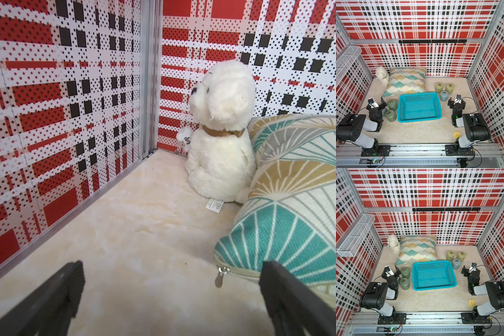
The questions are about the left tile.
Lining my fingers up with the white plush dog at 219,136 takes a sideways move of 8.6cm to the right.
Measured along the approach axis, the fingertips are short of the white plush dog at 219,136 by 25.6cm.
